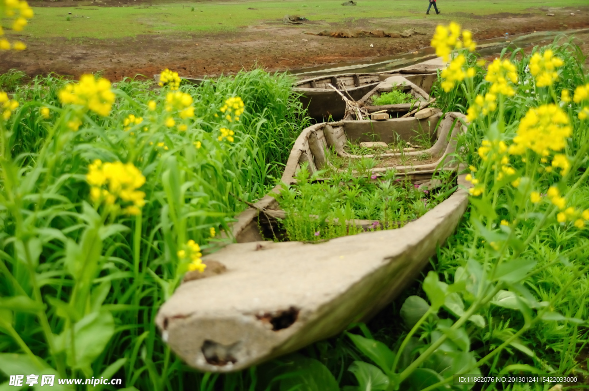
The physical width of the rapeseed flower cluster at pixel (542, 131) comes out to 53 mm.
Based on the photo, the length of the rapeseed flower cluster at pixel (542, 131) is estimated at 76 mm.
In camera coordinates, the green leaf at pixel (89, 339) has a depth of 612 mm.
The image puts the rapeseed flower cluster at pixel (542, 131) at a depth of 621 mm.
